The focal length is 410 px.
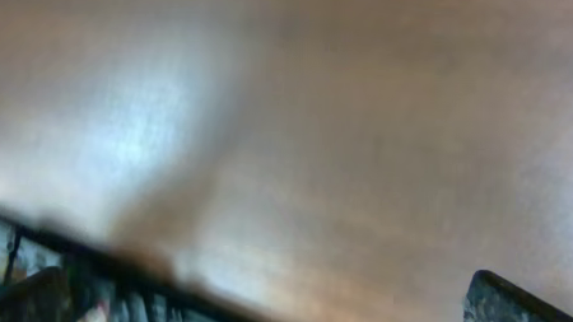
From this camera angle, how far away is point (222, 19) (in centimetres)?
25.5

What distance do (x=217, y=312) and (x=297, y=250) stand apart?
0.135m

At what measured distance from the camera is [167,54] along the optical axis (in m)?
0.286

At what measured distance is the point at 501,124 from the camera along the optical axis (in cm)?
21.7

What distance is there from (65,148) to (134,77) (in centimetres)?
14.0

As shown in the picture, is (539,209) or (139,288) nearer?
(539,209)

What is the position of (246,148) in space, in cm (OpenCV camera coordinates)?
(-2.9, -0.9, 29.7)

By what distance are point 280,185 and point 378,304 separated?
117mm

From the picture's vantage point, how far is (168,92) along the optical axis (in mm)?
303

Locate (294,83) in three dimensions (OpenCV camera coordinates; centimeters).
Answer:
(0.5, -4.8, 25.5)

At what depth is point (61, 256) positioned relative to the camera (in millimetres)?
461

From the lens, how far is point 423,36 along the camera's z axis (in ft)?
0.695

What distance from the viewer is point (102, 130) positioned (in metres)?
0.356

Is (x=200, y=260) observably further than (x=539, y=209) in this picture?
Yes

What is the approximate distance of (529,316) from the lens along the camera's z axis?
0.076 meters

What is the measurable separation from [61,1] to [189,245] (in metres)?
0.230

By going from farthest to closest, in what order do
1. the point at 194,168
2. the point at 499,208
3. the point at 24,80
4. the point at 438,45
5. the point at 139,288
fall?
1. the point at 139,288
2. the point at 24,80
3. the point at 194,168
4. the point at 499,208
5. the point at 438,45

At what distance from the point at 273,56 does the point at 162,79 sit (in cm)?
9.6

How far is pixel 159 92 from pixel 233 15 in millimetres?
92

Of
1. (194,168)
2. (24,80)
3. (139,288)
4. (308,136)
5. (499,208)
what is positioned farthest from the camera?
(139,288)

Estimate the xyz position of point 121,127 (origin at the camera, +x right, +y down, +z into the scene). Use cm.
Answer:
(-14.0, -2.8, 34.4)

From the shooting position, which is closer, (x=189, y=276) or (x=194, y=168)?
(x=194, y=168)

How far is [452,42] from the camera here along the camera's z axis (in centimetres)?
20.8
